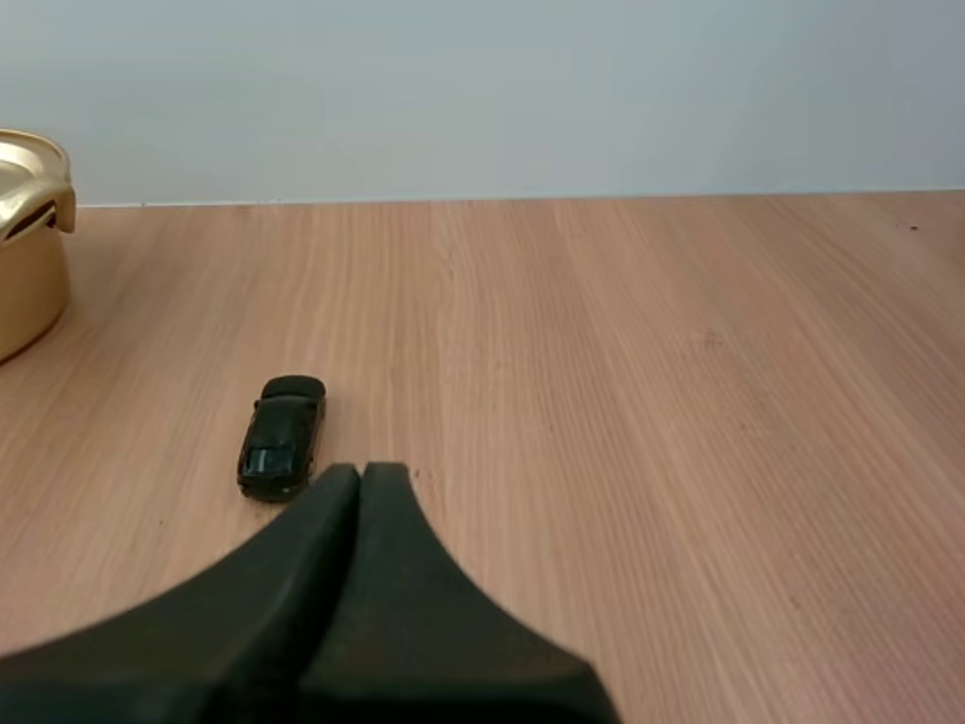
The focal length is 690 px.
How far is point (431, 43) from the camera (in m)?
0.423
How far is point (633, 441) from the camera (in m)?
0.296
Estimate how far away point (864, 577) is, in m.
0.242
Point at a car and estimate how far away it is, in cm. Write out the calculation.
Location: (280, 434)
Edges: (248, 429), (313, 446)
Span in pixels = √((313 - 248)² + (446 - 429)²) = 67 px
Physical span ≈ 2.7 cm
Distance = focal length · physical span / span in pixels = 690 · 2.7 / 67 = 27.8 cm
